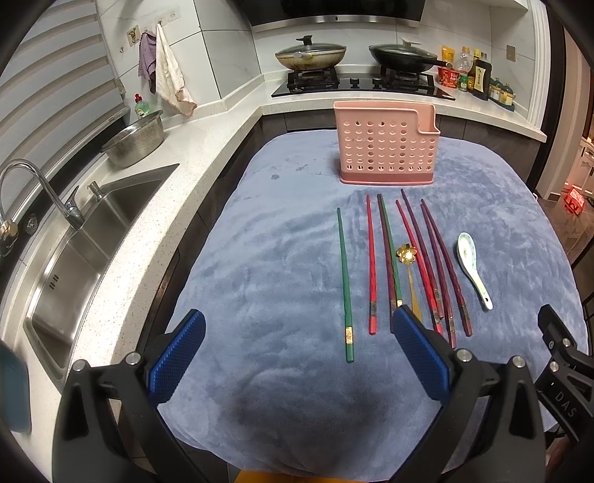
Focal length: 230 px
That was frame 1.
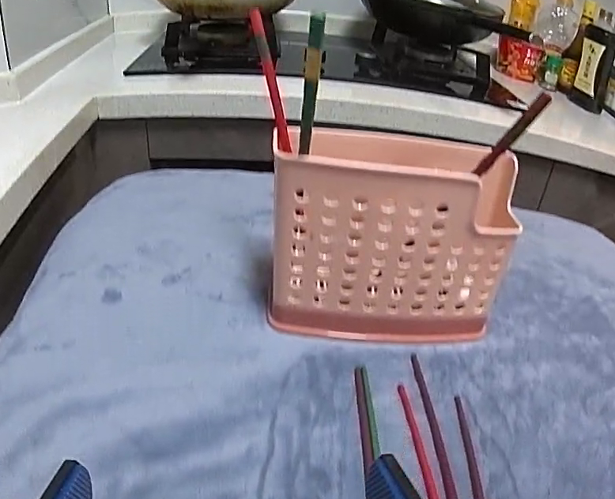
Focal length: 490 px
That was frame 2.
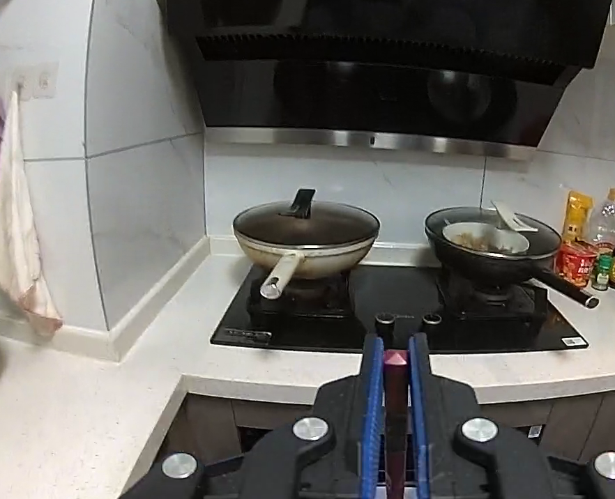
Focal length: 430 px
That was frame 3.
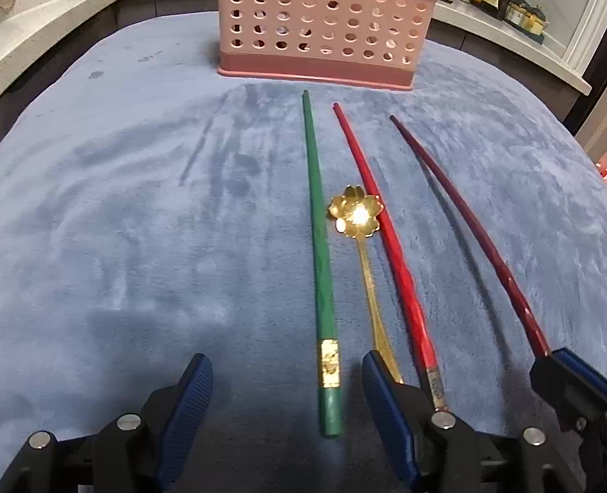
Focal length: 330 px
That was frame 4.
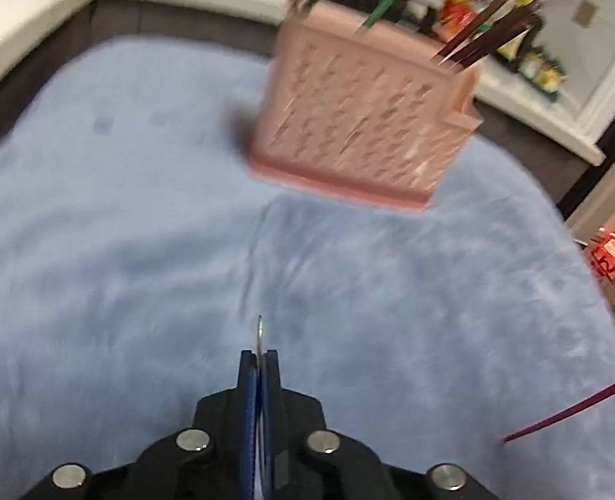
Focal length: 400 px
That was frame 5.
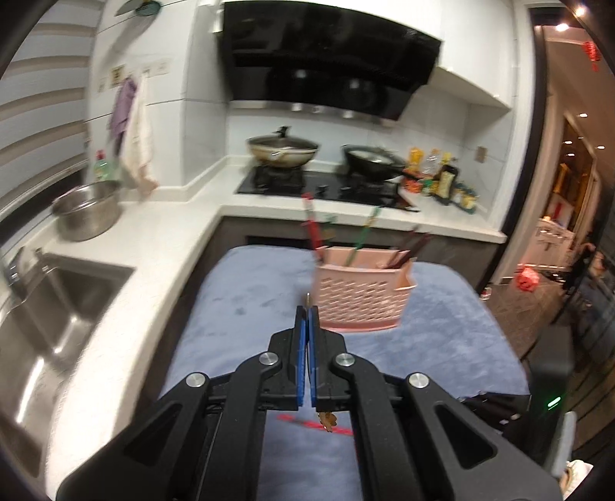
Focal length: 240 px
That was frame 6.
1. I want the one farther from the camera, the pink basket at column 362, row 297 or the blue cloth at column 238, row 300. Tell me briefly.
the blue cloth
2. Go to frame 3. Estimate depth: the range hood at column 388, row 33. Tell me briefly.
About 74.2 centimetres.
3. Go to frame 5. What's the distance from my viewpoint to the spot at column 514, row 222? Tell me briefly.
44.6 centimetres.
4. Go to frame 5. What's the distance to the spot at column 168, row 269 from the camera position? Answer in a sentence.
Its depth is about 24.2 centimetres.
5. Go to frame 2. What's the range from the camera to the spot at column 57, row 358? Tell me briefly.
32.9 centimetres or so.
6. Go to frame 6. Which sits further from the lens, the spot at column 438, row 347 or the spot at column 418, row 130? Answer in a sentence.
The spot at column 418, row 130 is further away.
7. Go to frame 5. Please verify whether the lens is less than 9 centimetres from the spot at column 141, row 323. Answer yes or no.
no
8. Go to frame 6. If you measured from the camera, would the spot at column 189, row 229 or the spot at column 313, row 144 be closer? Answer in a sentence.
The spot at column 189, row 229 is nearer the lens.
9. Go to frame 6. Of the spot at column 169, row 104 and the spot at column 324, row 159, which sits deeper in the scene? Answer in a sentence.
The more distant is the spot at column 324, row 159.
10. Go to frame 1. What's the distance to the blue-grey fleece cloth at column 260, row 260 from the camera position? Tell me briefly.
32.3 centimetres or so.
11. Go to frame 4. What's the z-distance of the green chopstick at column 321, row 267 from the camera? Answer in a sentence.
The green chopstick at column 321, row 267 sits about 15.1 centimetres away.
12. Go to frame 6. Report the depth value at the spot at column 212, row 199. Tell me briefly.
78.0 centimetres or so.
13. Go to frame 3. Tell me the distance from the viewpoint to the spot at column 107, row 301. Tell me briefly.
Looks like 70.9 centimetres.
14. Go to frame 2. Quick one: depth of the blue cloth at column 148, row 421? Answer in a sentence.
That's 29.1 centimetres.
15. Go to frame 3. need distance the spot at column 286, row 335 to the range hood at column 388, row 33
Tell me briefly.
Just about 61.6 centimetres.
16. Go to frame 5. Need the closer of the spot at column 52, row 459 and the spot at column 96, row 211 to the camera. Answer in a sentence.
It looks like the spot at column 52, row 459 is nearer.
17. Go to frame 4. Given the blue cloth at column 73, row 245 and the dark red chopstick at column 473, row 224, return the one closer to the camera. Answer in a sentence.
That would be the blue cloth.
